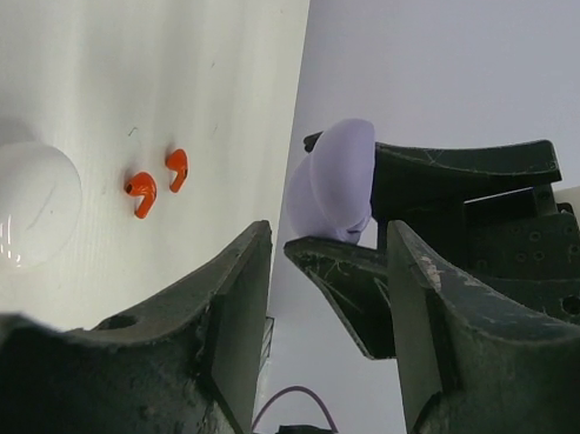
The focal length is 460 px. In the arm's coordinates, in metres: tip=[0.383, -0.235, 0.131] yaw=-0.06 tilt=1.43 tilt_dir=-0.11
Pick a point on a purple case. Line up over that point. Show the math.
Purple case: pixel (333, 186)
Where the gripper would land: (24, 189)
Error right in the image ≈ 0.017 m
Error up in the image ≈ -0.003 m
Image right, in the arm's axes = (cos(yaw), sin(yaw)) = (cos(-0.06), sin(-0.06)) = (0.998, -0.060)
Image up, in the arm's axes = (-sin(yaw), cos(yaw)) = (0.060, 0.998)
Move = error right · image right + error up · image up = 0.017 · (0.998, -0.060) + (-0.003) · (0.060, 0.998) = (0.017, -0.004) m
Target = tip + move = (0.383, -0.235) + (0.017, -0.004) = (0.400, -0.239) m
Length of the move = √(0.017² + (-0.004)²) = 0.017 m
Lined up to begin with (within 0.02 m)? 0.017 < 0.02, so yes
